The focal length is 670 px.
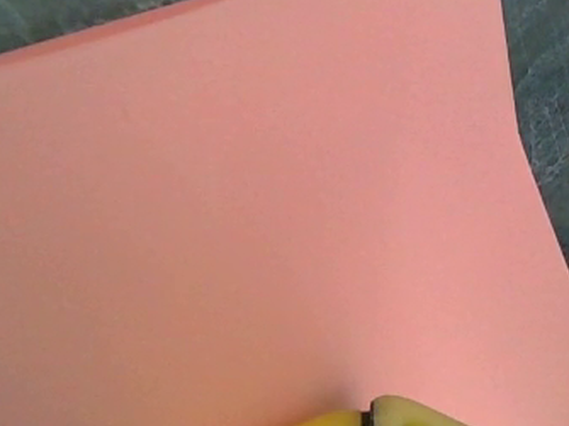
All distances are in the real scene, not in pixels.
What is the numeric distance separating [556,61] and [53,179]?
0.096 m

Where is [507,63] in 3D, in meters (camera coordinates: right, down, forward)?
(0.038, -0.026, 0.110)

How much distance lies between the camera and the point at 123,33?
67mm

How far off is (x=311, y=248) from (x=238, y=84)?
0.023 m

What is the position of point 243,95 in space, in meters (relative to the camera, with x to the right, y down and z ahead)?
(-0.005, -0.013, 0.077)

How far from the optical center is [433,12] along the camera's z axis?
3.81 inches

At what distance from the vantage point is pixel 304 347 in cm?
8.7

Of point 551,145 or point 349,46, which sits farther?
point 551,145

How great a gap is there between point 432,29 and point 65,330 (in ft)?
0.213

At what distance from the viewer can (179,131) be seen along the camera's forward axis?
0.238 feet

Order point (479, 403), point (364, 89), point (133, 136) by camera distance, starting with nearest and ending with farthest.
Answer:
1. point (133, 136)
2. point (364, 89)
3. point (479, 403)

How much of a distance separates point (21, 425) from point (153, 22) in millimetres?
41

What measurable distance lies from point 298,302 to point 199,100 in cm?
2.9

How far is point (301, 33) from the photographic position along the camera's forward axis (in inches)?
3.21

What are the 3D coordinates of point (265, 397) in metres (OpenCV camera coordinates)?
(-0.002, 0.023, 0.084)

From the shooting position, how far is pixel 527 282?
0.400 feet

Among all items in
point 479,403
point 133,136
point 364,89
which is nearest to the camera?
point 133,136

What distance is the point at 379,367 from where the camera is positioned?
0.097m

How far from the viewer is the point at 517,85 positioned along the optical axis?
0.374ft

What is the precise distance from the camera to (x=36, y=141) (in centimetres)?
6.3

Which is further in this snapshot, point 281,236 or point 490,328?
point 490,328

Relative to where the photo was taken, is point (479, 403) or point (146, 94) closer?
point (146, 94)
